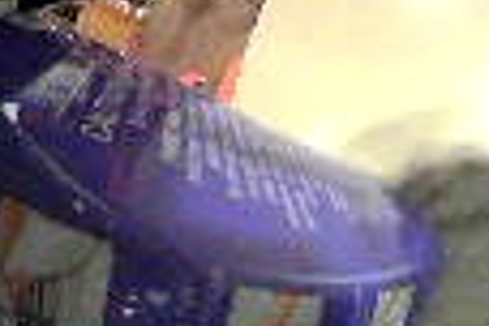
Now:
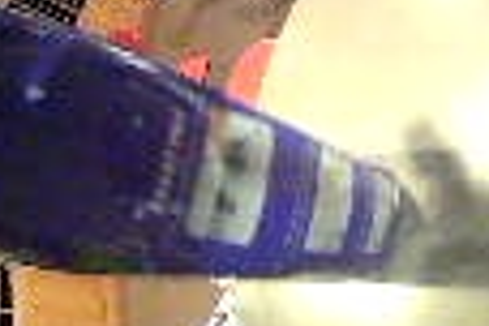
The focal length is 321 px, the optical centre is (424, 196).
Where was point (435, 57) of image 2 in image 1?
[413, 49]
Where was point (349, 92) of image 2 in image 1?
[326, 94]
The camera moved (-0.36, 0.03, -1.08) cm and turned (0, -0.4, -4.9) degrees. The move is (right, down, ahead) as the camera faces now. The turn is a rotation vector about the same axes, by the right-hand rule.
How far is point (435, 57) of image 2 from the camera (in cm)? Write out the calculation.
Match in image 1: (413, 49)
Lens distortion: too large to triangulate
Estimated depth ≈ 15.0 cm
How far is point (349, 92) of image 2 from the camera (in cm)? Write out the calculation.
Match in image 1: (326, 94)
Lens distortion: too large to triangulate
Estimated depth ≈ 16.7 cm
